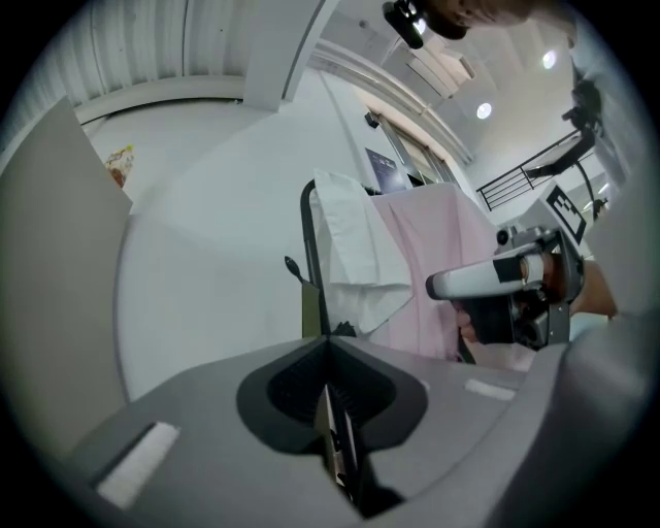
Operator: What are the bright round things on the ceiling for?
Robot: Lighting the room
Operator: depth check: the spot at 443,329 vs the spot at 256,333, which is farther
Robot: For the spot at 443,329 versus the spot at 256,333, the deeper object is the spot at 256,333.
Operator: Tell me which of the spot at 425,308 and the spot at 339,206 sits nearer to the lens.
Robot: Looking at the spot at 425,308 and the spot at 339,206, the camera sits closer to the spot at 425,308.
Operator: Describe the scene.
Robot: A fisheye view shows a white-walled room with white and pink cloths draped near a dark frame. A person on the right is holding a gripper device with a black-and-white marker on it. Bright ceiling lights and a dark railing are visible in the background.
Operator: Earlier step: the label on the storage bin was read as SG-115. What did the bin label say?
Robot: The bin label said SG-115.
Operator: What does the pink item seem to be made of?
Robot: It seems to be made of fabric.
